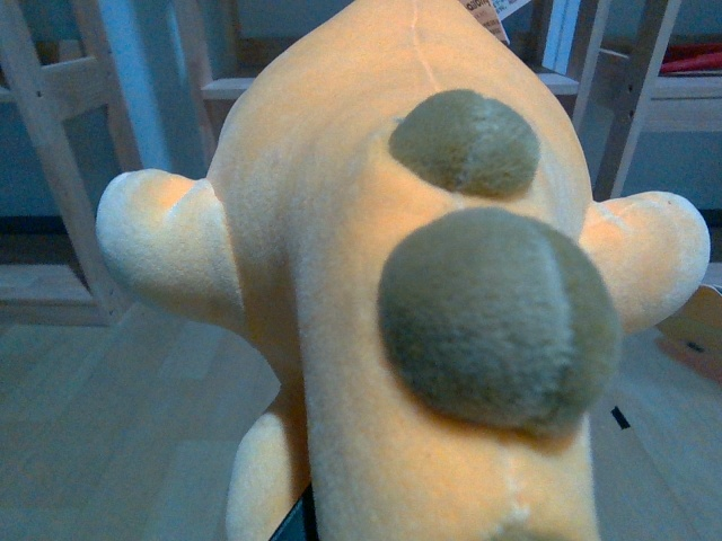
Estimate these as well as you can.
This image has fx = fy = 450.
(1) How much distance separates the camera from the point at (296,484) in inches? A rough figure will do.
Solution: 4
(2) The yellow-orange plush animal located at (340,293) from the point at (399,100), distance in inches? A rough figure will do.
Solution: 2
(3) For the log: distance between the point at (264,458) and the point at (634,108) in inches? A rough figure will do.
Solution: 33
